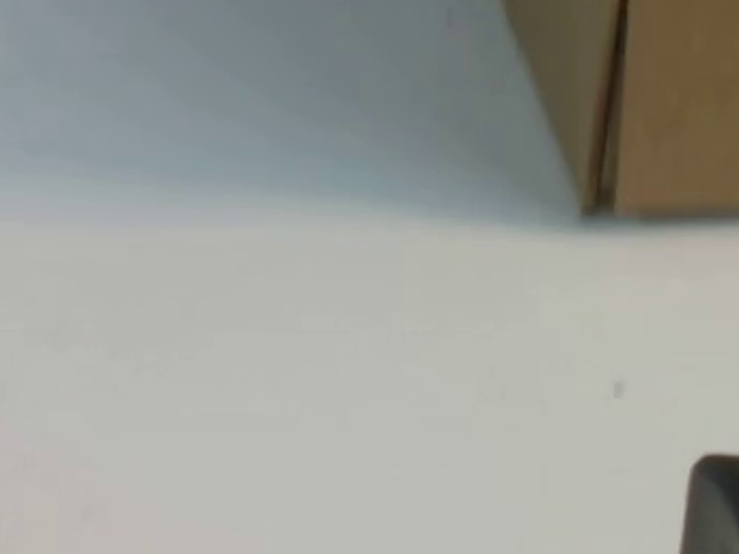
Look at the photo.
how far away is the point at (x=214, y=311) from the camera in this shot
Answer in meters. 0.414 m
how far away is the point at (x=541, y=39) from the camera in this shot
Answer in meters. 0.530 m
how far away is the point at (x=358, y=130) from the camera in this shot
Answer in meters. 0.520 m
